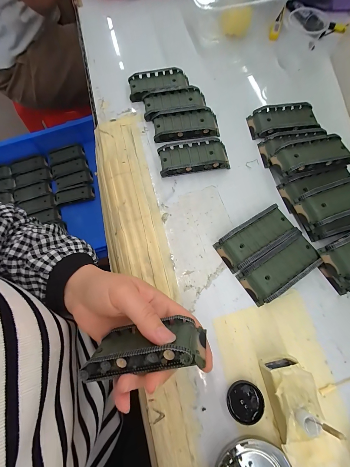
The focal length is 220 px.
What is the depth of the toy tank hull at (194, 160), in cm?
30.6
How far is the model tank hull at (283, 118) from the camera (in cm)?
32.3
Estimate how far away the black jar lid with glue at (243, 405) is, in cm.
21.9
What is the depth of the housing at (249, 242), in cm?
26.6
